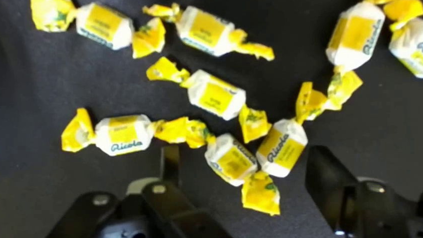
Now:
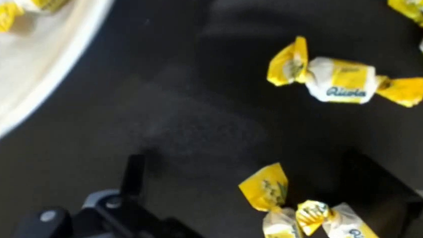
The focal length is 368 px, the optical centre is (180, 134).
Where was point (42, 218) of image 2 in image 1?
on the gripper
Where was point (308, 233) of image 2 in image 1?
out of view
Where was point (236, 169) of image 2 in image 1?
hidden
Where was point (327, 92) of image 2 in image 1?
[112, 149]
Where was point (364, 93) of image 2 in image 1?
[141, 142]
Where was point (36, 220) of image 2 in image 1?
on the gripper
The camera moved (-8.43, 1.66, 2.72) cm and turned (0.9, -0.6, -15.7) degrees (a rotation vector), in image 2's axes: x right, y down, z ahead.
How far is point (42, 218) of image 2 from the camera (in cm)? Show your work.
Same point in image 1: it moves with the camera, so can't triangulate
Depth by eye ~ 10.5 cm
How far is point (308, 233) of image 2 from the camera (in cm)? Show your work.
Same point in image 1: out of view, so can't triangulate
Depth by eye ~ 15.5 cm
